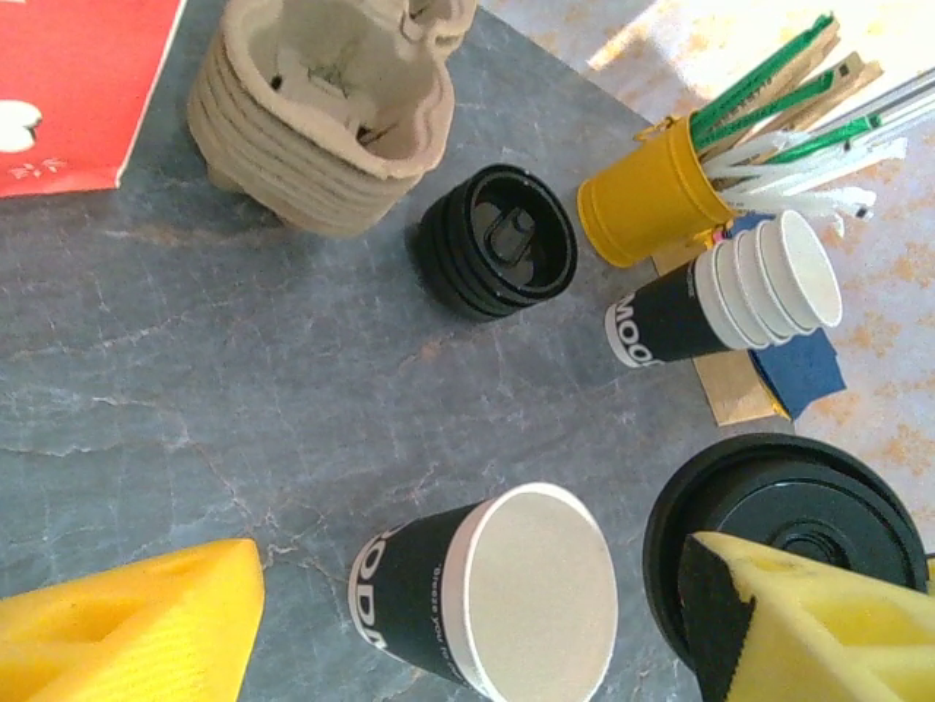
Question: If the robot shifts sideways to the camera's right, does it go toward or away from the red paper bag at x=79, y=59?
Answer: away from

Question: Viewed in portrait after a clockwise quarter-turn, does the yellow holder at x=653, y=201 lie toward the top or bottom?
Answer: bottom

